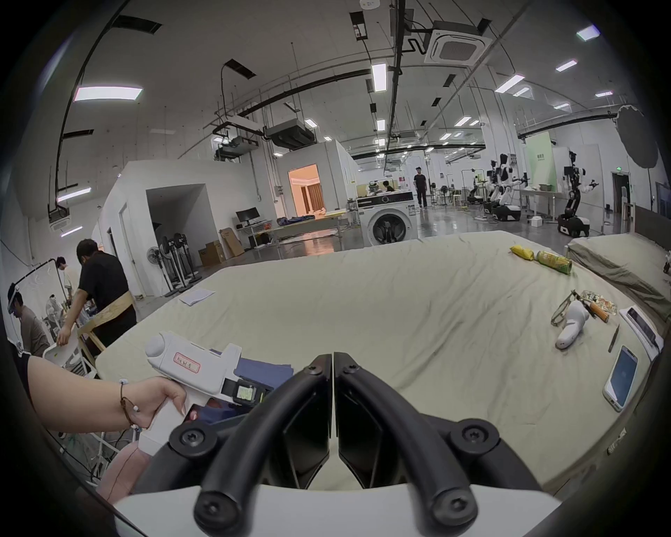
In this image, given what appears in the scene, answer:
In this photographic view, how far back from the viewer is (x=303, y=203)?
7.181 m

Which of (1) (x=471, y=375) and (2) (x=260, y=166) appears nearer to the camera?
(1) (x=471, y=375)

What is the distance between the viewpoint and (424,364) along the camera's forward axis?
1.012 feet

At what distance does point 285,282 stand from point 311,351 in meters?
0.477

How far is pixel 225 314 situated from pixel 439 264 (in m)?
0.813

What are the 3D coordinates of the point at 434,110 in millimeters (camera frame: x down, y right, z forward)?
(-7468, 4659, 6616)

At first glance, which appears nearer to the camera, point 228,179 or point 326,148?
point 228,179

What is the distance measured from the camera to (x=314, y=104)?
20.511 feet

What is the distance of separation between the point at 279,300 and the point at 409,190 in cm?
174.9

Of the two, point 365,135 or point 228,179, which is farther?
point 365,135

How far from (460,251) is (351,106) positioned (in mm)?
9309

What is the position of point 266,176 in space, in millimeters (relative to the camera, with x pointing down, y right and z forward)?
(-3174, -2392, 6113)

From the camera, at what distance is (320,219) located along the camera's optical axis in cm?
191.3

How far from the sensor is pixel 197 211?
15.888ft

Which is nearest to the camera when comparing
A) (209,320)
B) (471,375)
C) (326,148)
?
(471,375)

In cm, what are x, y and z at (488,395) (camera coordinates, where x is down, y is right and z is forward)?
(19.4, 23.3, 20.2)

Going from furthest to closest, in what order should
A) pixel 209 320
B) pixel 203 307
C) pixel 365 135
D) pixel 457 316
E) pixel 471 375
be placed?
1. pixel 365 135
2. pixel 203 307
3. pixel 209 320
4. pixel 457 316
5. pixel 471 375

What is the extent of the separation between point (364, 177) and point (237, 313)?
8.027m

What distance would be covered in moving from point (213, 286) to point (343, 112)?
31.573 ft

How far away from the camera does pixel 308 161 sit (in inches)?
251.39

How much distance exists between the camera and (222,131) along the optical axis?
4469 mm

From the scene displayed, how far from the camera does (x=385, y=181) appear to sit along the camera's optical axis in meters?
6.446

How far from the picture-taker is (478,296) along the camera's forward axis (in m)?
0.439
